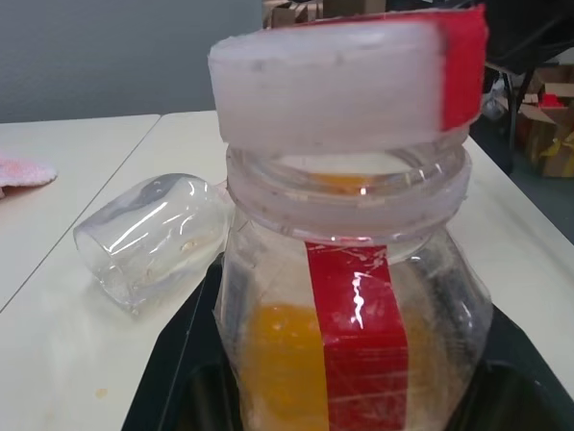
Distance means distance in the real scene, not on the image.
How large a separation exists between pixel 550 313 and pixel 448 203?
207 millimetres

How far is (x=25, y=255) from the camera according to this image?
29.1 cm

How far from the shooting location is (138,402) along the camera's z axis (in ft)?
0.18

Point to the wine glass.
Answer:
[150, 234]

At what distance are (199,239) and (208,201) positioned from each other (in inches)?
1.03

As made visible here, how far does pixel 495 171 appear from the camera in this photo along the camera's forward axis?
1.184 feet

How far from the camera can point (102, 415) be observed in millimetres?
179

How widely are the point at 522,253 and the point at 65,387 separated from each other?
29.4 centimetres

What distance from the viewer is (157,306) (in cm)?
23.6

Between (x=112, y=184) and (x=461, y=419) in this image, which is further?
(x=112, y=184)

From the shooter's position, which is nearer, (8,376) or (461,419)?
(461,419)

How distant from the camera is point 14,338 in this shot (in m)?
0.22

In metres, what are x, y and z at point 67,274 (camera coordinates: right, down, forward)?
(-0.156, 0.042, 0.269)

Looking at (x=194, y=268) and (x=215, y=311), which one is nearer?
(x=215, y=311)

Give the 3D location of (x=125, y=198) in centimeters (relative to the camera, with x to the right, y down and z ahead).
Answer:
(-10.0, -1.0, 23.6)

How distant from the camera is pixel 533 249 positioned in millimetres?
264

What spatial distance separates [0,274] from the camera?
0.27m

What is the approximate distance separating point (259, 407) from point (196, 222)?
19.7 cm
